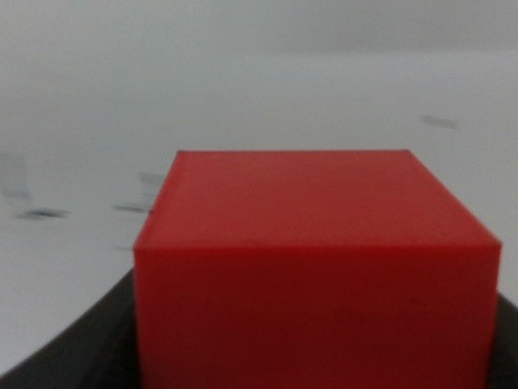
> how far to the red cube seen at (316, 264) from gripper tips in each direction
Give it in mm. Count right and up and forward as positive.
(+1, +29, -29)
